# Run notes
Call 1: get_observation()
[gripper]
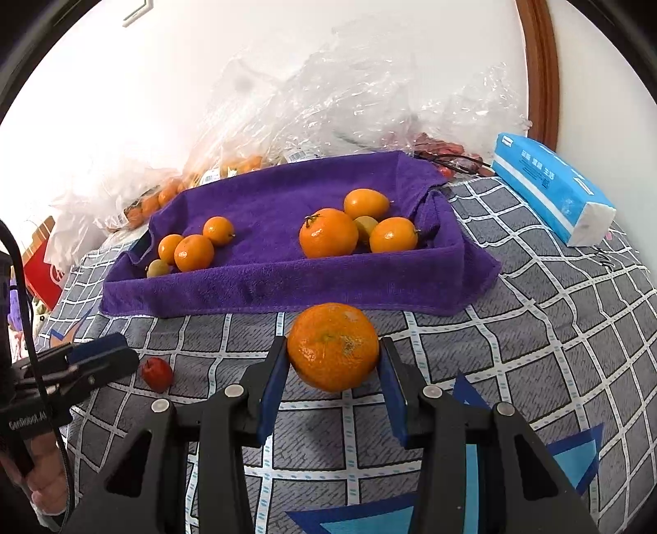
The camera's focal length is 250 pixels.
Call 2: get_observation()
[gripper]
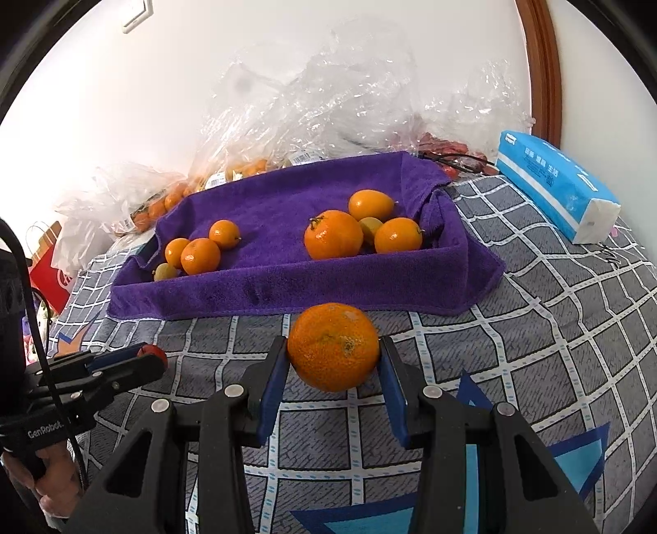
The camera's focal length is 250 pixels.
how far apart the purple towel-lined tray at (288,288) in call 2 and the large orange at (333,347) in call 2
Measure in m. 0.071 metres
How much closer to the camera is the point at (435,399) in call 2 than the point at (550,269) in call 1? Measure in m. 0.071 metres
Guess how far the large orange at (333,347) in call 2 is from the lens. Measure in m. 0.100 metres
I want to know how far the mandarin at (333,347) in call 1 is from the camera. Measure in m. 0.100 metres
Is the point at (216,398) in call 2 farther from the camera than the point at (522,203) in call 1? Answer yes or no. No
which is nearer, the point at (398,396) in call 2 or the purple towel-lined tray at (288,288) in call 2 The point at (398,396) in call 2
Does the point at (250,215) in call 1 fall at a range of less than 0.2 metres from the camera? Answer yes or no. No
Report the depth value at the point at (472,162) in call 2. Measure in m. 0.284 metres
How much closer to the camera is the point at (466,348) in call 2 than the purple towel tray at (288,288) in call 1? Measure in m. 0.038 metres
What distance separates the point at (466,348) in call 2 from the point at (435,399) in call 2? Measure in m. 0.061 metres
